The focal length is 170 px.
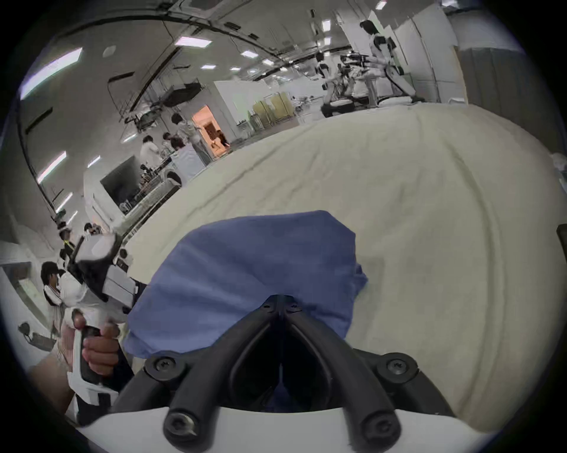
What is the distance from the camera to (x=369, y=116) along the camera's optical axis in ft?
1.737

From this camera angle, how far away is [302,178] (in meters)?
0.294

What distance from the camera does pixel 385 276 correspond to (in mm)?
112

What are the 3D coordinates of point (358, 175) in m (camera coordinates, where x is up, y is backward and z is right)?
(0.079, -0.233, 0.114)

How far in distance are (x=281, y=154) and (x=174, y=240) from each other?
1.271 feet

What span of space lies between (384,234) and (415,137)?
1.001 ft

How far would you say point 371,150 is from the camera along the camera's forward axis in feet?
0.909

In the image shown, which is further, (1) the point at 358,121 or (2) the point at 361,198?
(1) the point at 358,121

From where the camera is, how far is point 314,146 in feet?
1.378

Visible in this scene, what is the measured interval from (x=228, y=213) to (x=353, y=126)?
48.4cm

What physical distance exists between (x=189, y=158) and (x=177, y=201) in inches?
90.94

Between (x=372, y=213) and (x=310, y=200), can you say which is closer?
(x=372, y=213)

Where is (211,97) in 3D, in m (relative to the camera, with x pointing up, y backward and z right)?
(5.435, -5.220, -3.000)

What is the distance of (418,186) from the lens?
0.530 ft

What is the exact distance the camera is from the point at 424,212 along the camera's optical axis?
5.25 inches

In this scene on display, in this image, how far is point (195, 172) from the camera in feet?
8.490

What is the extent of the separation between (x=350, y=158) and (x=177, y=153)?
292.7 cm

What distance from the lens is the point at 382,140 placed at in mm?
298

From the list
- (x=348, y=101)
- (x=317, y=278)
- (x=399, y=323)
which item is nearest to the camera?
(x=399, y=323)

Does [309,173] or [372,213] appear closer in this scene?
[372,213]

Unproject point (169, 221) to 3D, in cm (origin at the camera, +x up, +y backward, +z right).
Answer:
(1.9, -50.6, -40.5)

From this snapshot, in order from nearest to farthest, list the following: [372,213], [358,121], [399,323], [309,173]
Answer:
[399,323], [372,213], [309,173], [358,121]

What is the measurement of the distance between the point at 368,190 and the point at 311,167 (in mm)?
149
